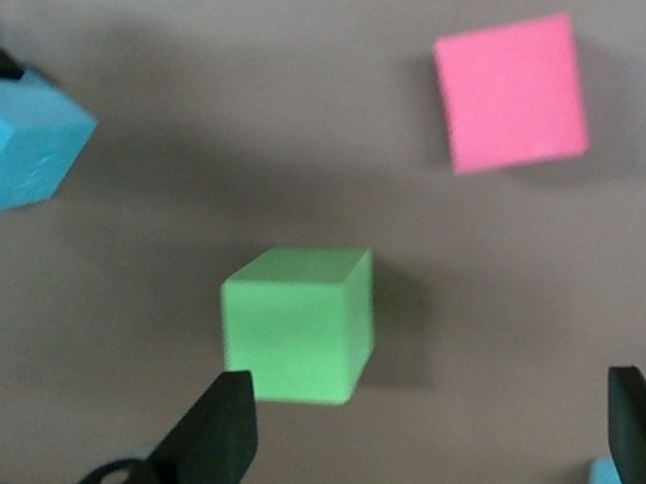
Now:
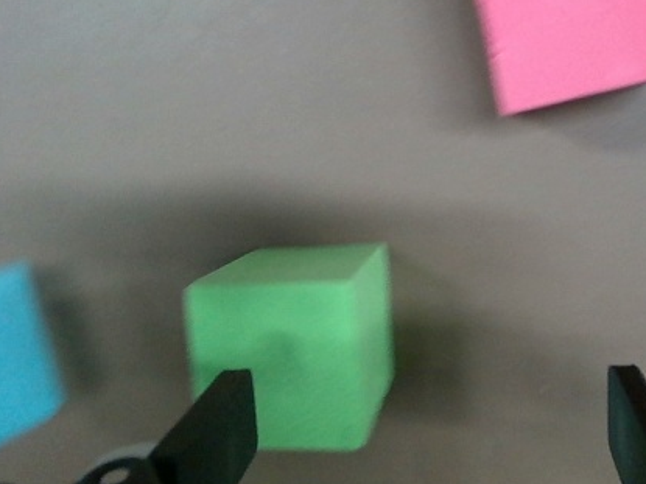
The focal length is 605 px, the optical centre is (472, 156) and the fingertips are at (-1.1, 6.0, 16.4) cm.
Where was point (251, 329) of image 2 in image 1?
[267, 314]
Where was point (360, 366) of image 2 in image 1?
[348, 343]
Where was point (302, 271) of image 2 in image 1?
[306, 272]
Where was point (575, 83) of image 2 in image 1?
[508, 154]
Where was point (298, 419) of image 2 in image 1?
[298, 380]
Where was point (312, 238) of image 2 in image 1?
[313, 240]
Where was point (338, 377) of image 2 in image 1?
[330, 352]
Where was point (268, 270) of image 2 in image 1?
[280, 268]
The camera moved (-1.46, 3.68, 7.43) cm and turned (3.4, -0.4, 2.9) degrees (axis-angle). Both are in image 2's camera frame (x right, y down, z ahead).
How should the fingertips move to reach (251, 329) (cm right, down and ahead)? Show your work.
Match in image 1: (267, 314)
Lens distortion: small
Without the rotation = (267, 314) rotated by (-3.4, 0.4, -2.9) degrees = (277, 363)
Disparity in y = 363 - 329 = 34 px
Pixels from centre = 363 - 156 = 207 px
Depth = (focal length * move down - pixels from centre * move ahead) / disparity = (605 * 3.68 - 207 * 7.43) / 34 = (2226.4 - 1538.01) / 34 = 688.39 / 34 = 20.2 cm
Right of the camera = (x - centre x) * depth / focal length = (251 - 472) * 20.2 / 605 = -7.4 cm
Down from the camera = (y - centre y) * depth / focal length = (329 - 156) * 20.2 / 605 = 5.8 cm
Offset = (right, down, depth) - fingertips = (-7.4, 5.8, 20.2) - (-1.1, 6.0, 16.4) = (-6.3, -0.2, 3.8) cm
Between the fingers? no
